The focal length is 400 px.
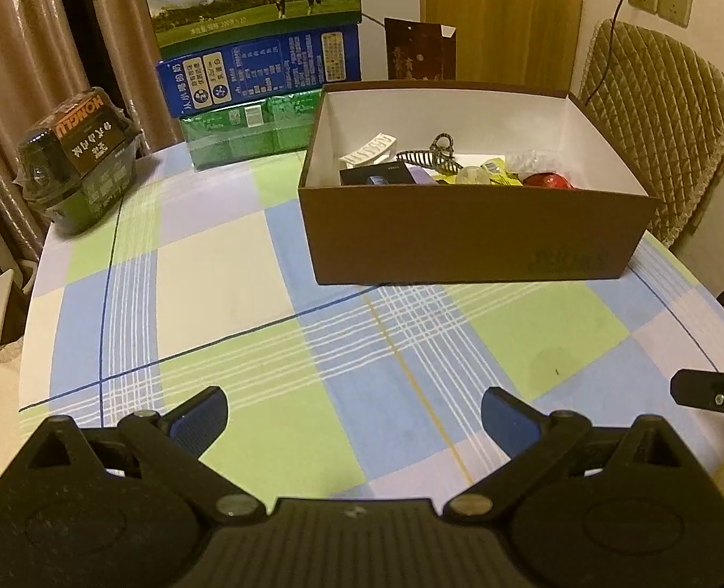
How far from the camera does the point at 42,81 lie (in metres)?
0.897

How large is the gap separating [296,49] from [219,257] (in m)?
0.300

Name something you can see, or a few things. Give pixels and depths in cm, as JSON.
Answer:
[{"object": "brown cardboard box", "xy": [475, 242], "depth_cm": 35.4}, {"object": "green pack", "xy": [250, 132], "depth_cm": 53.8}, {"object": "white hair clip", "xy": [369, 149], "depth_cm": 49.1}, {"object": "checked tablecloth", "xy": [234, 274], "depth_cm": 42.7}, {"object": "wrapped dark package", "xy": [78, 162], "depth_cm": 42.7}]

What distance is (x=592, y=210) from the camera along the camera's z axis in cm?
31.6

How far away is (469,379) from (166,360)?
0.942ft

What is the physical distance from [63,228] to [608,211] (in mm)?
701

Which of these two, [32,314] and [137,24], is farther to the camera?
[137,24]

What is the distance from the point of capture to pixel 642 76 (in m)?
0.642

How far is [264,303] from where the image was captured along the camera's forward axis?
15.73 inches

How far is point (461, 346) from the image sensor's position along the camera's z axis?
1.164 feet

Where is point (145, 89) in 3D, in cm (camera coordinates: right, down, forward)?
(-79.0, -75.3, 116.3)

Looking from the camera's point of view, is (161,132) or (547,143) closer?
(547,143)

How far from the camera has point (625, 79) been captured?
689mm

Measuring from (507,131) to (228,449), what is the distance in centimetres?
52.9

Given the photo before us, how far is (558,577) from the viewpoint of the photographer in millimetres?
40

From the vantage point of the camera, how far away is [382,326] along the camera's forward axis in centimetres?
37.6

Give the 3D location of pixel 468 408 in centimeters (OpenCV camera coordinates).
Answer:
(8.8, 9.5, 31.4)
